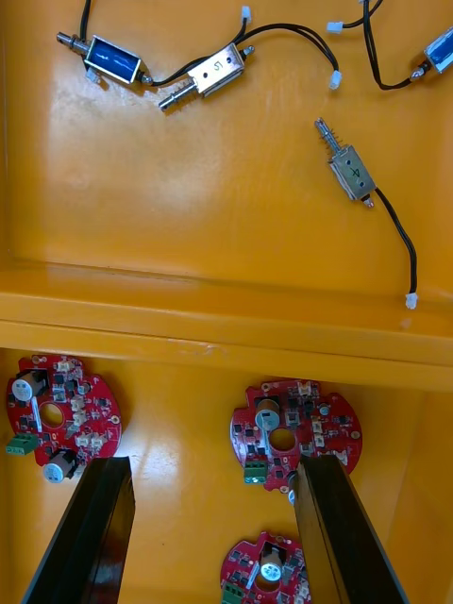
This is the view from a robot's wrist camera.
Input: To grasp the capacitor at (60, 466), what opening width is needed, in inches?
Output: 0.8in
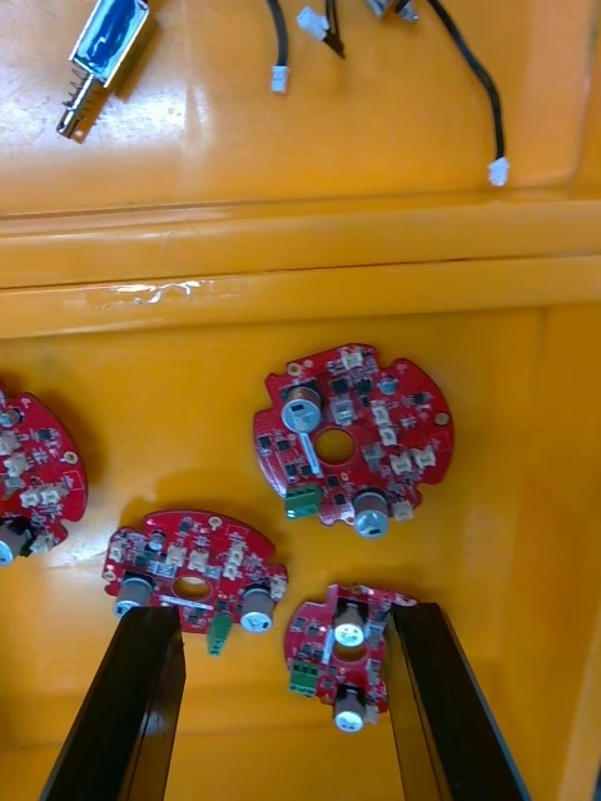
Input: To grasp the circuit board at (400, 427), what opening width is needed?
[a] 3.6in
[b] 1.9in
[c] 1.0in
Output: a
